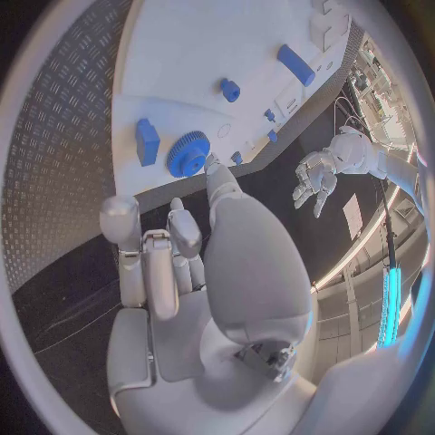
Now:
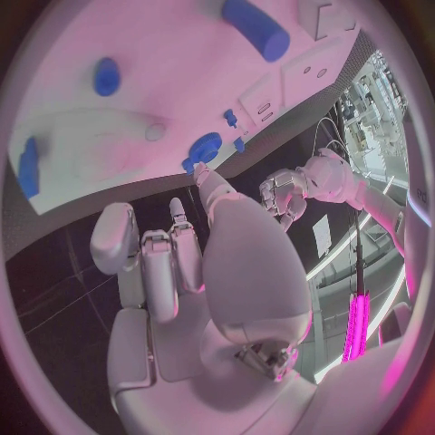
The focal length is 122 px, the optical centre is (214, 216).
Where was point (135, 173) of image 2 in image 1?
hidden
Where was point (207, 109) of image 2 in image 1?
[255, 110]
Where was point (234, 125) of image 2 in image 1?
[273, 120]
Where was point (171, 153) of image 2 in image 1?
[227, 147]
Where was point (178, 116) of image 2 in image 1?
[239, 117]
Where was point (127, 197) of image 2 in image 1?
[186, 189]
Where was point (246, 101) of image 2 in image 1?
[280, 101]
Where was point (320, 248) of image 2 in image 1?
[352, 230]
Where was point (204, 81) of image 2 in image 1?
[258, 92]
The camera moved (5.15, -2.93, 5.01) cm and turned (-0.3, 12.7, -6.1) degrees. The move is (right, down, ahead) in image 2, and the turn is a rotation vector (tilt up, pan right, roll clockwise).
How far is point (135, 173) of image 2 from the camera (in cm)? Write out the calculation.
In image 1: hidden, so can't triangulate
Estimated depth ~ 15.1 cm
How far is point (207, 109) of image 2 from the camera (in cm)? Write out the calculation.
In image 1: (255, 110)
Lens distortion: too large to triangulate
Estimated depth ~ 12.1 cm
